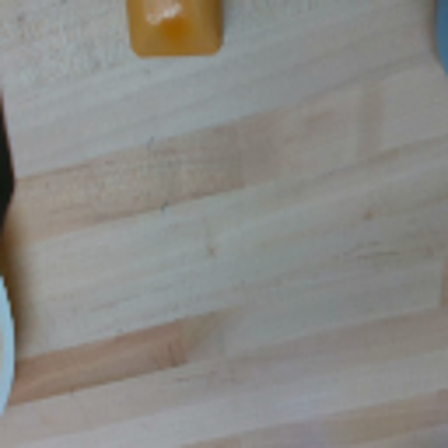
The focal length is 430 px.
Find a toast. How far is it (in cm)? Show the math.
Pixel: (173, 26)
Edges: (131, 28), (222, 28)
Apparent size = 222 - 131 = 91 px
True size ≈ 4.5 cm
Distance = focal length × true size / apparent size = 430 × 4.5 / 91 = 21.3 cm
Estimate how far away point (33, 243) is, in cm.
29.4
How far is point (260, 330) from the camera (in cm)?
33.4
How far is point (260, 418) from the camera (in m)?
0.375
